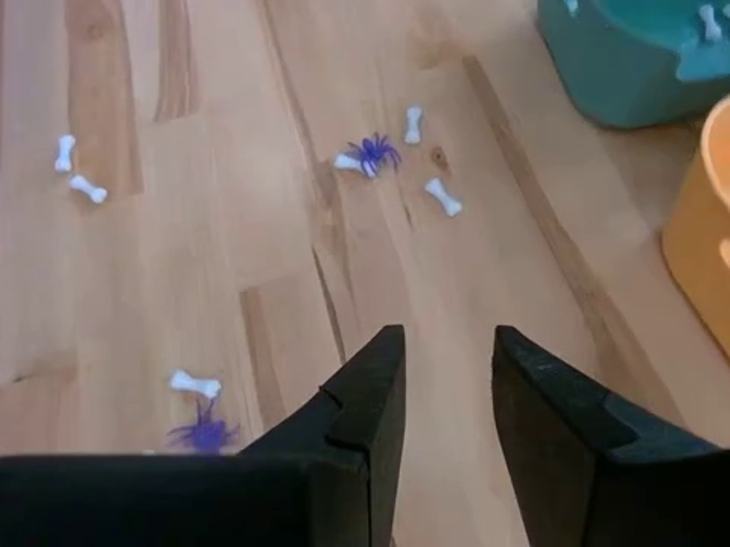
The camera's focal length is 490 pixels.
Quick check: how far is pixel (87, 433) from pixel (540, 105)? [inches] 11.9
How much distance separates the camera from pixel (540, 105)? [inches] 11.3
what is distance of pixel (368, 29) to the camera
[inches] 13.0
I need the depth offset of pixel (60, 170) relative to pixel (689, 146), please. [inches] 2.1
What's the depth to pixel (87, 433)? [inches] 9.9
